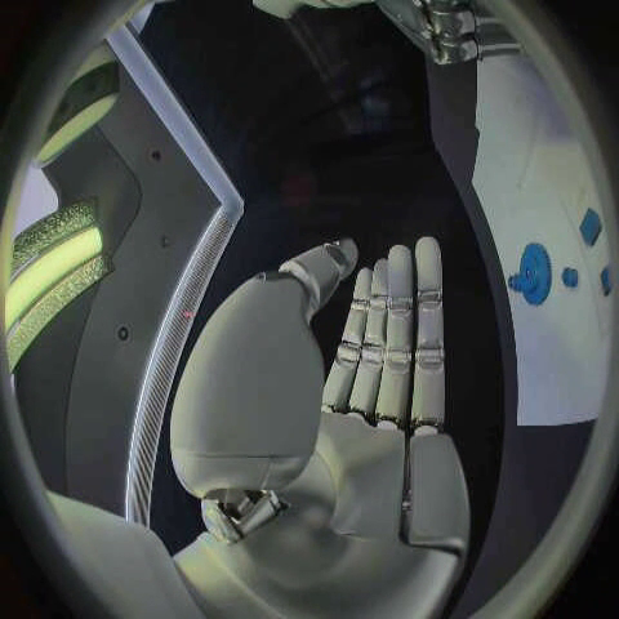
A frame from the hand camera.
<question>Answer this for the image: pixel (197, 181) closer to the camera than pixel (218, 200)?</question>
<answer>Yes</answer>
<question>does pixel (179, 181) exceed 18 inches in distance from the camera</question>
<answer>Yes</answer>
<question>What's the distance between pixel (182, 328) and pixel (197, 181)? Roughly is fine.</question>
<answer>43 inches</answer>
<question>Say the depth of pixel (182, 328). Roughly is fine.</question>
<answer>45 inches</answer>
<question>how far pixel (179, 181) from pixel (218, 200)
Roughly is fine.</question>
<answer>17 inches</answer>
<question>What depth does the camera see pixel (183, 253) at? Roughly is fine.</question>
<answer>47 inches</answer>
